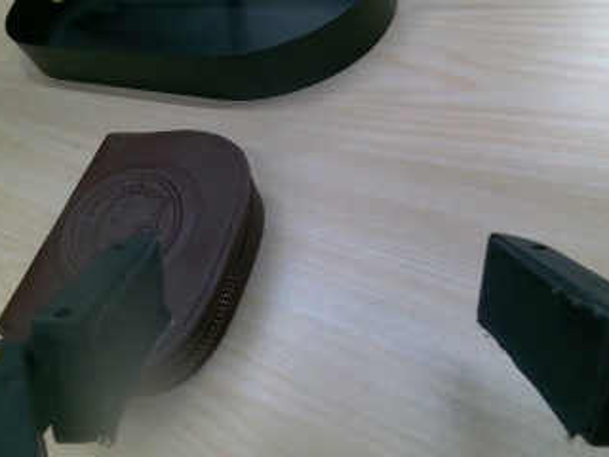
Prompt: How far into the scene is the pouch at (147, 223), counting from the camera? Reply in plain English.
Response: As far as I can tell, the pouch at (147, 223) is 15.9 centimeters from the camera.

Prompt: Which has more distance from the camera: the tray at (263, 80) or the surface at (242, 372)? Reply in plain English.
Response: Of the surface at (242, 372) and the tray at (263, 80), the camera is farther from the tray at (263, 80).

Prompt: Which one is farther, camera-wise: the surface at (360, 27) or the surface at (39, 360)? Reply in plain English.
Response: Of the surface at (360, 27) and the surface at (39, 360), the one farther from the camera is the surface at (360, 27).

